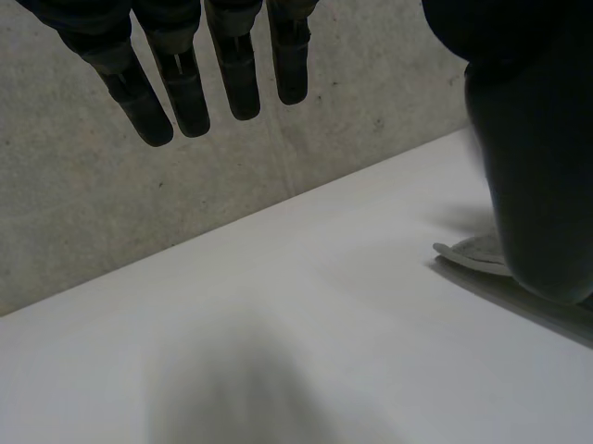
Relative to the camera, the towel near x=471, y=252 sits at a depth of 294 millimeters.
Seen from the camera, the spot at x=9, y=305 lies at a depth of 520 millimeters.
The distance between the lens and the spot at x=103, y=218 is 546 millimeters.
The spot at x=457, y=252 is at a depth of 300 millimeters.
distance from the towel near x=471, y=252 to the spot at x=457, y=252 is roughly 11 millimeters
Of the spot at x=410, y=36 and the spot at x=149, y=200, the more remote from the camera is the spot at x=410, y=36.
